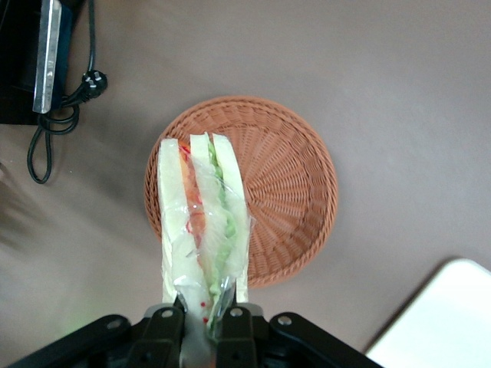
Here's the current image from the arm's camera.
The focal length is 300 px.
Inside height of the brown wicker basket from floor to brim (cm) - 4.2 centimetres
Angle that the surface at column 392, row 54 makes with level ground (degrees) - 0 deg
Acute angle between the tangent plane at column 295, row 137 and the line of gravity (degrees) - 30 deg
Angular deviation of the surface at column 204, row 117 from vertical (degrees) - 32 deg
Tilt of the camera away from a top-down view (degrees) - 12 deg
